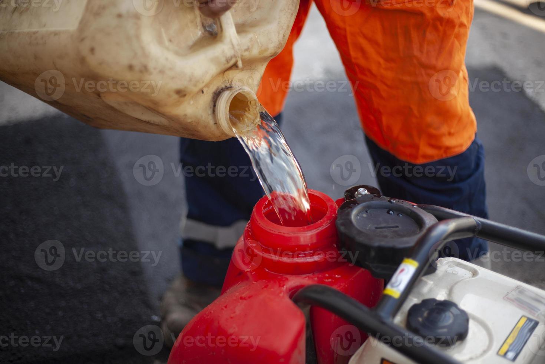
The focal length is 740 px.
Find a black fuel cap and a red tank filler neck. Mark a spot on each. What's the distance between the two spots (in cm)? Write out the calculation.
Black fuel cap: at (380, 231), depth ≈ 76.7 cm
Red tank filler neck: at (295, 239), depth ≈ 78.4 cm
Gap in the image plane ≈ 8.8 cm
Depth gap = 78.4 - 76.7 = 1.7 cm
Total distance = sqrt(gap in the image plane^2 + depth gap^2) = sqrt(8.8^2 + 1.7^2) = 9.0 cm
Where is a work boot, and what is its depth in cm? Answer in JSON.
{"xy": [183, 305], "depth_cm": 115.0}
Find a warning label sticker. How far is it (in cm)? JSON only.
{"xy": [401, 278], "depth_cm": 69.8}
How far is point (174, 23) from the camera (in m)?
0.766
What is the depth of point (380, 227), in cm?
77.3
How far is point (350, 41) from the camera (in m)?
0.906
